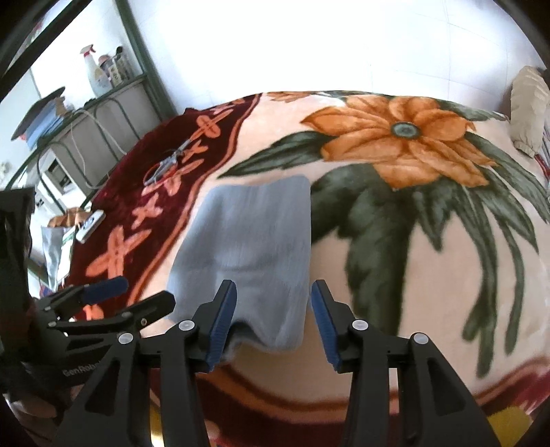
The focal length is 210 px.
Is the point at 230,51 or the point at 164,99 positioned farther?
the point at 164,99

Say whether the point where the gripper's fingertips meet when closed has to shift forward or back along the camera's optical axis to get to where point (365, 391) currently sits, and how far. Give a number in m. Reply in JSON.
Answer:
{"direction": "back", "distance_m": 0.084}

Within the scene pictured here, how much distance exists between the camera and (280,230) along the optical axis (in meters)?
0.229

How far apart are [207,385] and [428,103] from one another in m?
0.783

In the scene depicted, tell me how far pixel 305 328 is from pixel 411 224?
0.178 meters

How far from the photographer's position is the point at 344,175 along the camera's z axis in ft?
1.047

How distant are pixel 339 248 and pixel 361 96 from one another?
0.518m

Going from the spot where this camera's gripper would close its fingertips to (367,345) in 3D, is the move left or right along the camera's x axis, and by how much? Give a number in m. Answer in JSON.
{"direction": "right", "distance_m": 0.033}

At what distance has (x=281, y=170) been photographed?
0.371m

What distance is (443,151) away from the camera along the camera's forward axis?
13.06 inches

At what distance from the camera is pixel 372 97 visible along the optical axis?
1.582 feet

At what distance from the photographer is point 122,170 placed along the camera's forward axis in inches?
20.30

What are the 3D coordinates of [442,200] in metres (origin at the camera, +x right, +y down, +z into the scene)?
(0.242, -0.043, 0.234)

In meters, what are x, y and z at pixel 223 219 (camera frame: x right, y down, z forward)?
(-0.067, -0.014, 0.266)

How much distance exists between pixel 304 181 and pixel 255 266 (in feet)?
0.399

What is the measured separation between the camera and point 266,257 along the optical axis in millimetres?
220

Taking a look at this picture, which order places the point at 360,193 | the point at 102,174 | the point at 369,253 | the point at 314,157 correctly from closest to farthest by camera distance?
the point at 369,253, the point at 360,193, the point at 314,157, the point at 102,174

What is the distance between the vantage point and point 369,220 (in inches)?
9.82

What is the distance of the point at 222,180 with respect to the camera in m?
0.399

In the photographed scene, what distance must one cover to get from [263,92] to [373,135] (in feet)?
1.674

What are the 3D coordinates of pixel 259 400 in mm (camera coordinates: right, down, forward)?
(-16, 168, 160)

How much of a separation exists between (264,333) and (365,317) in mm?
105

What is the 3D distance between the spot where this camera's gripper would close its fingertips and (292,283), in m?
0.050

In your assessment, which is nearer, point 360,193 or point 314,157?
point 360,193

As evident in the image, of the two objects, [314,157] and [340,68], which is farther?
[340,68]

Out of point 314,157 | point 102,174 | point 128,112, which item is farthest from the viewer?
point 128,112

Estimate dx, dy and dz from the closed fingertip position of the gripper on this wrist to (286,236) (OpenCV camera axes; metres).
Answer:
(0.010, -0.030, 0.091)
